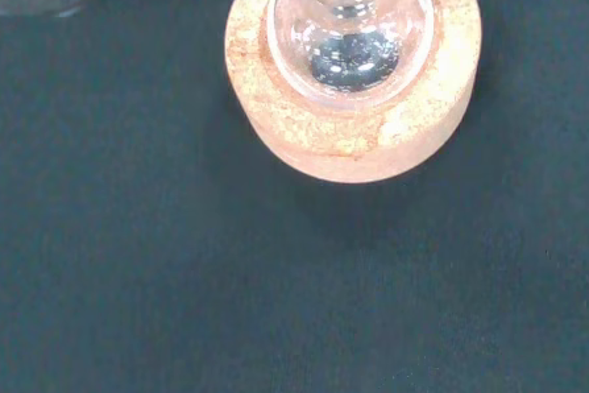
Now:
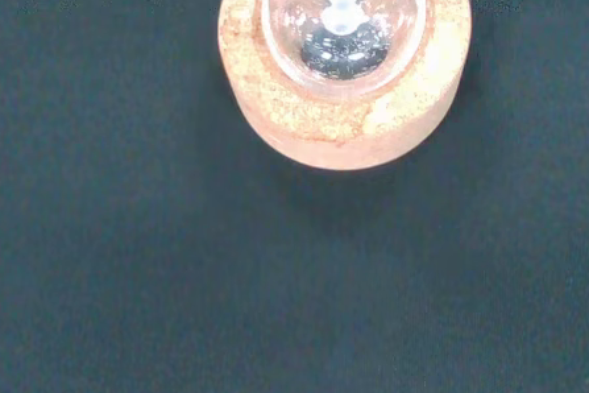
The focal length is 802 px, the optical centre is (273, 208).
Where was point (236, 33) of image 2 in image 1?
[243, 54]
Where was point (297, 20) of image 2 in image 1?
[303, 36]
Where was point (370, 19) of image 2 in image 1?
[377, 28]
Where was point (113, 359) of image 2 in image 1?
[144, 389]
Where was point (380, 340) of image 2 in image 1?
[411, 354]
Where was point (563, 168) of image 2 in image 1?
[586, 164]
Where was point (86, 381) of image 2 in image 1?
out of view
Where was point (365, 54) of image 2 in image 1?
[375, 65]
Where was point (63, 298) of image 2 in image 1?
[90, 331]
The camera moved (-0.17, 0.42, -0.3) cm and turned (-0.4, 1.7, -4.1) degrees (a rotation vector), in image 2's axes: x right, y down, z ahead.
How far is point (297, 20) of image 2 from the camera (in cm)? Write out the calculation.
Same point in image 1: (303, 36)
Lens distortion: small
Corrected for the turn = (303, 36) rotated by (0.4, -1.7, 4.1) degrees = (292, 32)
Disparity in y = 32 − 20 = 12 px
Pixels from centre = 32 − 208 = -176 px
Depth = (focal length × move down − pixels from centre × move ahead) / disparity = (802 × 0.42 − (-176) × (-0.3)) / 12 = (336.84 − 52.8) / 12 = 284.04 / 12 = 23.7 cm
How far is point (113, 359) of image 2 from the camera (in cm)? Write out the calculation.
Same point in image 1: (144, 389)
Lens distortion: small
Corrected for the turn = (144, 389) rotated by (0.4, -1.7, 4.1) degrees = (107, 374)
Disparity in y = 374 − 359 = 15 px
Pixels from centre = 374 − 208 = 166 px
Depth = (focal length × move down − pixels from centre × move ahead) / disparity = (802 × 0.42 − 166 × (-0.3)) / 15 = (336.84 − (-49.8)) / 15 = 386.64 / 15 = 25.8 cm
